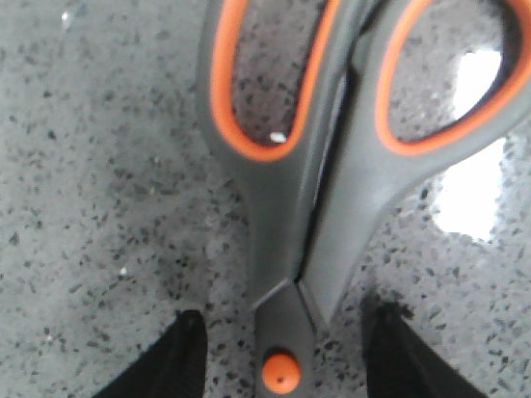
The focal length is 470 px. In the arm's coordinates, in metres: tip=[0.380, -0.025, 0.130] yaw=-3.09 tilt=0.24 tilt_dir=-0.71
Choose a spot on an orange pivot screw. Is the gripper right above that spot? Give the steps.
Orange pivot screw: at (281, 371)
Where the gripper would land: (292, 332)
Gap right in the picture ≈ -0.002 m
Gap up in the picture ≈ -0.010 m
Picture right, in the arm's axes = (cos(yaw), sin(yaw)) = (cos(-3.09), sin(-3.09)) = (-0.999, -0.052)
Picture up, in the arm's axes = (-sin(yaw), cos(yaw)) = (0.052, -0.999)
Move = gap right × picture right + gap up × picture up = -0.002 × (-0.999, -0.052) + (-0.010) × (0.052, -0.999) = (0.001, 0.010) m
Goal = tip + move = (0.380, -0.025) + (0.001, 0.010) = (0.381, -0.015) m
Length of the move = √(0.001² + 0.010²) = 0.010 m
Lined up (within 0.02 m)? 0.010 < 0.02, so yes
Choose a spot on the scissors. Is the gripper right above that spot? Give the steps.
Scissors: at (308, 192)
Where the gripper would land: (292, 332)
Gap right in the picture ≈ 0.003 m
Gap up in the picture ≈ 0.037 m
Picture right, in the arm's axes = (cos(yaw), sin(yaw)) = (cos(-3.09), sin(-3.09)) = (-0.999, -0.052)
Picture up, in the arm's axes = (-sin(yaw), cos(yaw)) = (0.052, -0.999)
Move = gap right × picture right + gap up × picture up = 0.003 × (-0.999, -0.052) + 0.037 × (0.052, -0.999) = (-0.001, -0.037) m
Goal = tip + move = (0.380, -0.025) + (-0.001, -0.037) = (0.379, -0.062) m
Length of the move = √((-0.001)² + (-0.037)²) = 0.037 m
Lined up (within 0.02 m)? 0.037 ≥ 0.02, so no
